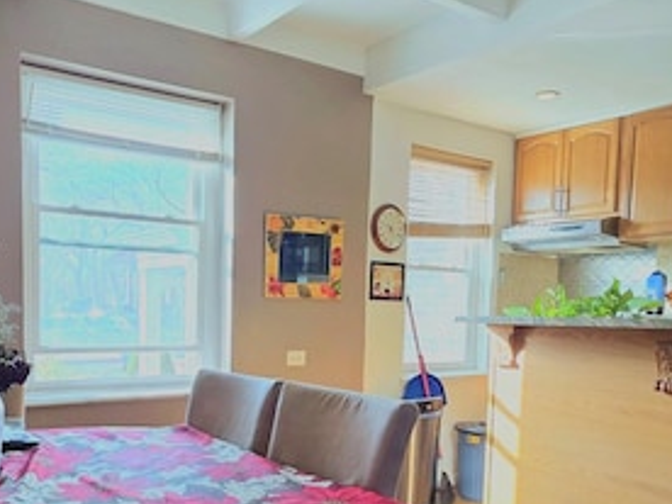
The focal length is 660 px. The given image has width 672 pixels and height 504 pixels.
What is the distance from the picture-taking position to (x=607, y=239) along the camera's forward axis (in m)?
4.32

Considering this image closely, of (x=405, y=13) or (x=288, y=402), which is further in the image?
(x=405, y=13)

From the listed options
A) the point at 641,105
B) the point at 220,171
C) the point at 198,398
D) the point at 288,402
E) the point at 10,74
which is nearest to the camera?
the point at 288,402

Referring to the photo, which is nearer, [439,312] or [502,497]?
[502,497]

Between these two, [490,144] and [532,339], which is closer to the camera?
[532,339]

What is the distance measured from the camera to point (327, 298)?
12.8 ft

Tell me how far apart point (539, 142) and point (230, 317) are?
2.64m

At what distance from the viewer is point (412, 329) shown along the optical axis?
172 inches

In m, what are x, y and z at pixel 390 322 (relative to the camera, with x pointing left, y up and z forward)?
(-0.33, -0.48, 4.24)

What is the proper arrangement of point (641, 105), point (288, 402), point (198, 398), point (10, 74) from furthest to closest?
point (641, 105)
point (10, 74)
point (198, 398)
point (288, 402)

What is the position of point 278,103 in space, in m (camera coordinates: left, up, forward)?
(0.34, 0.77, 3.80)

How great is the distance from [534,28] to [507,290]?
209cm

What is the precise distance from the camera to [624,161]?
447 cm

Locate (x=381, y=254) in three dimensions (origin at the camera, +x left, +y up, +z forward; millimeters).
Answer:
(-259, -53, 4237)

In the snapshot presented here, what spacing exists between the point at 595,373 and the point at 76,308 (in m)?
2.29

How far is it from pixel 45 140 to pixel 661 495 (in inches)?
115

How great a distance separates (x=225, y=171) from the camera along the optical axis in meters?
3.62

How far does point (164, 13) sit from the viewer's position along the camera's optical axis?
11.1 ft

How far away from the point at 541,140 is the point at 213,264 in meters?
2.59

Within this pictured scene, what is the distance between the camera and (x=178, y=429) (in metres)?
2.22

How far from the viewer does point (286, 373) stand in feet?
12.2

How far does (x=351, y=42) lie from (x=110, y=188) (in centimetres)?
167

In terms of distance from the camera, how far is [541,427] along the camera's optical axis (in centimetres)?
267
